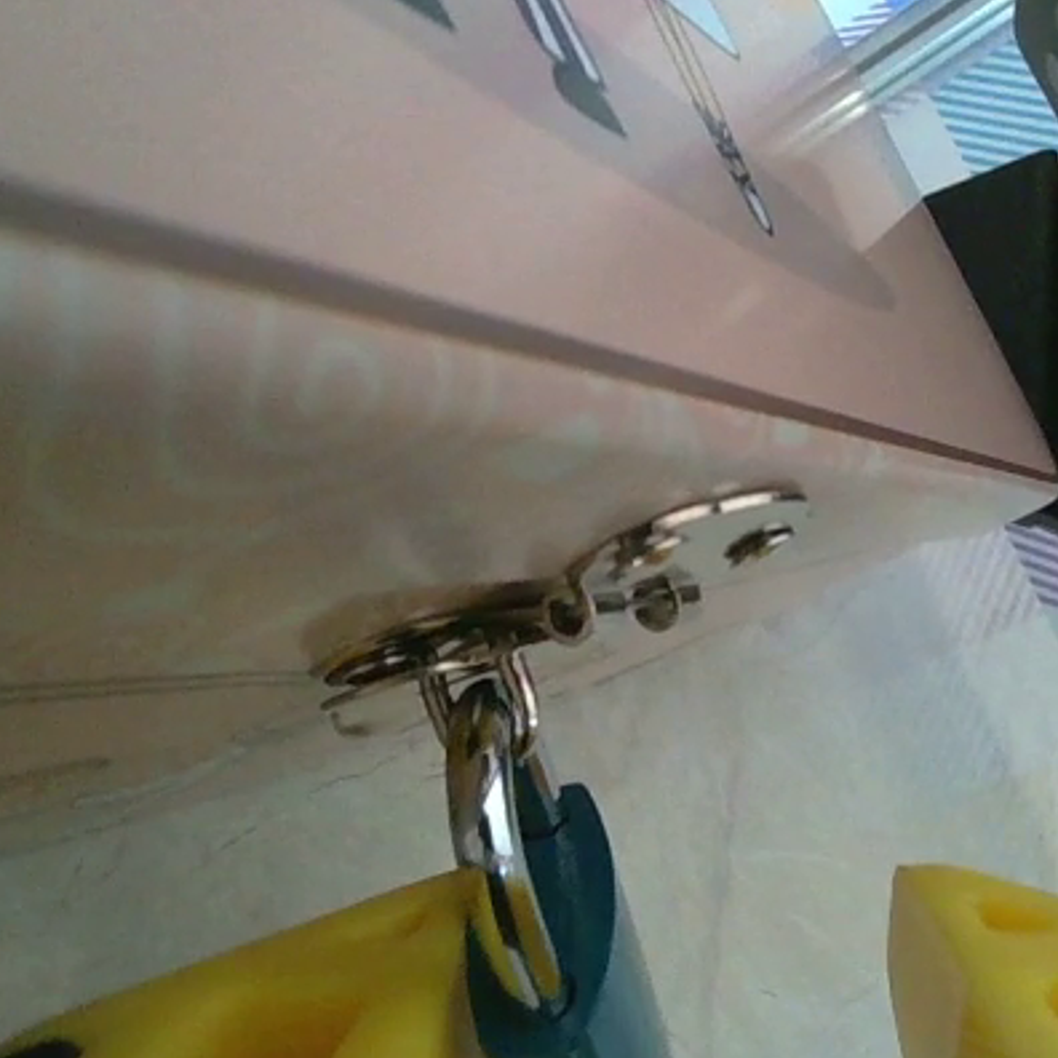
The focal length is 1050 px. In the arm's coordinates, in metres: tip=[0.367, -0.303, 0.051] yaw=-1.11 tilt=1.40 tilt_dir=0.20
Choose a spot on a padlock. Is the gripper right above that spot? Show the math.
Padlock: at (599, 1016)
Going straight down, the gripper lands at: (370, 1005)
Error right in the picture ≈ -0.014 m (measured in the arm's xy plane; from this camera angle, the point appears right of the landing spot)
Error up in the picture ≈ -0.014 m
Picture right, in the arm's axes = (cos(yaw), sin(yaw)) = (cos(-1.11), sin(-1.11)) = (0.445, -0.896)
Picture up, in the arm's axes = (-sin(yaw), cos(yaw)) = (0.896, 0.445)
Move = error right · picture right + error up · picture up = -0.014 · (0.445, -0.896) + (-0.014) · (0.896, 0.445) = (-0.019, 0.006) m
Target = tip + move = (0.367, -0.303) + (-0.019, 0.006) = (0.348, -0.297) m
Distance to move = √((-0.019)² + 0.006²) = 0.01992 m
Lined up (within 0.02 m)? 0.01992 < 0.02, so yes
